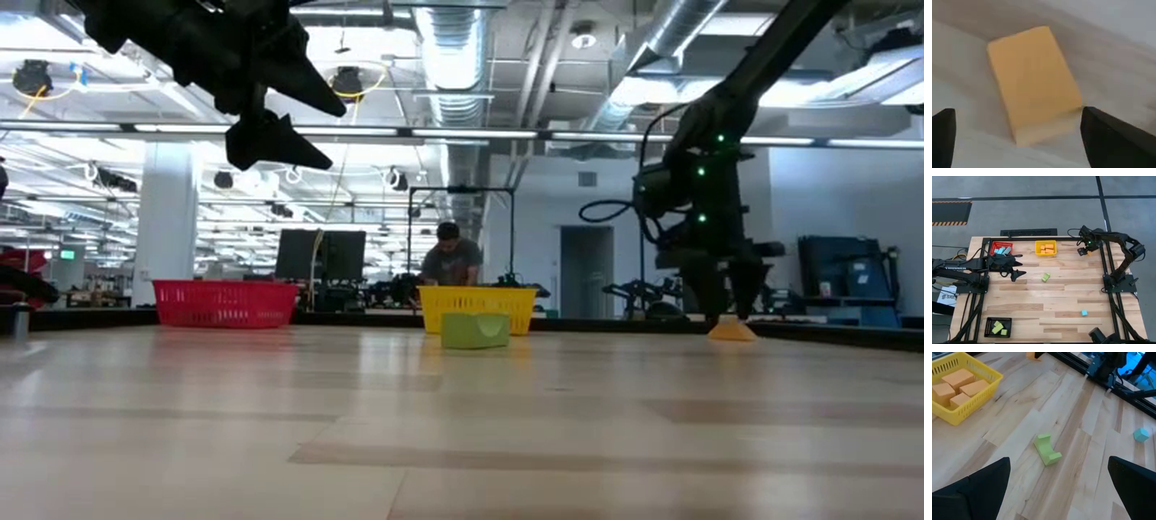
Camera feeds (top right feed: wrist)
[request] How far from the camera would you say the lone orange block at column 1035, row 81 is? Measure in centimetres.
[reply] 11.5 cm
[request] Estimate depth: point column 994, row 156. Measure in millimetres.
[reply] 142 mm
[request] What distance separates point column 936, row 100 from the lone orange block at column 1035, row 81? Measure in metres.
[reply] 0.049 m
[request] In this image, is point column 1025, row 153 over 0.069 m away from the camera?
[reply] yes
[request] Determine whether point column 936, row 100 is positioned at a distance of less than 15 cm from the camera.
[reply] yes
